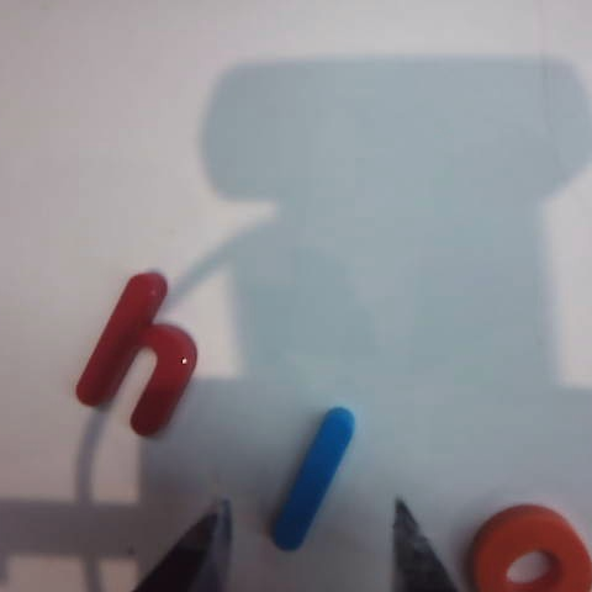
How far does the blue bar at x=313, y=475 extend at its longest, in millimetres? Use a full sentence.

Lengthwise, the blue bar at x=313, y=475 comes in at around 34 millimetres.

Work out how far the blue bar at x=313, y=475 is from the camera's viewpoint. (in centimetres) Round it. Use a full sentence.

In this image, the depth of the blue bar at x=313, y=475 is roughly 12 centimetres.

